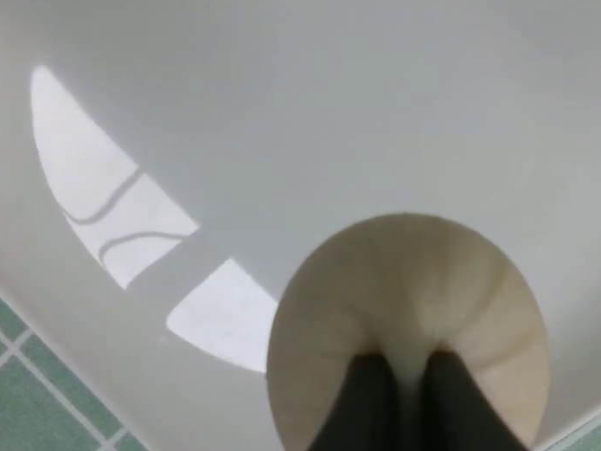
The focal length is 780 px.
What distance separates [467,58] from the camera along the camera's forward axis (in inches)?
8.48

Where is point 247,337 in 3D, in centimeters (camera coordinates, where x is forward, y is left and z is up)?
(26.2, 1.7, -3.7)

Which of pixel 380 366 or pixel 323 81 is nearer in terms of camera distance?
pixel 380 366

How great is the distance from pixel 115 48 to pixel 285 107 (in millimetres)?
56

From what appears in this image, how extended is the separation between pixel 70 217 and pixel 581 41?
17.0 cm

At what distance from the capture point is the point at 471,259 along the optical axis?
0.115 m

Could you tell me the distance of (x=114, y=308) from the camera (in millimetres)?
274

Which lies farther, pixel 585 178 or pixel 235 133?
pixel 235 133

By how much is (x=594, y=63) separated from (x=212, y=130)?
11.4 cm

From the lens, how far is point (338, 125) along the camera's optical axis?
0.760 ft

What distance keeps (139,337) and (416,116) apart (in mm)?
123

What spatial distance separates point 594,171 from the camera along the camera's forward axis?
21.4 centimetres

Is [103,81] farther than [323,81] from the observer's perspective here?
Yes

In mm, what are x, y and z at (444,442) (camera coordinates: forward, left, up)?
(88, -16, -25)

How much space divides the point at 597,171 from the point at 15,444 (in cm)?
22.9

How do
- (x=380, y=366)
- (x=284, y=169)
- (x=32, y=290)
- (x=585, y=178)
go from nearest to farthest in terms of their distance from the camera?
(x=380, y=366) < (x=585, y=178) < (x=284, y=169) < (x=32, y=290)

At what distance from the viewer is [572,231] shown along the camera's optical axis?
0.220 metres

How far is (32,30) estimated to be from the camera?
251 millimetres

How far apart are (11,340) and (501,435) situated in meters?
0.239

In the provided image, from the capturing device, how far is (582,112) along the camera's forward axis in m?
0.210

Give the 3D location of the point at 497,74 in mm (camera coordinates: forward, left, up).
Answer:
(214, -55, 42)

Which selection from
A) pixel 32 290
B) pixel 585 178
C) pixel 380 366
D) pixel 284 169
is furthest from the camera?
pixel 32 290

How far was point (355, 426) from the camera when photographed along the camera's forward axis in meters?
0.092
